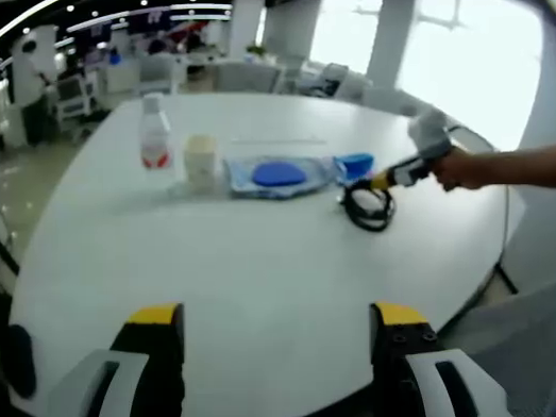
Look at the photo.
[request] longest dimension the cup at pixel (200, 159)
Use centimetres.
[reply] 9.7 centimetres.
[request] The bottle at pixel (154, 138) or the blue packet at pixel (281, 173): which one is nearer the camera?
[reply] The bottle.
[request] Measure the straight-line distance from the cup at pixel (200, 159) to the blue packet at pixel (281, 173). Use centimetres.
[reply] 16.1 centimetres.
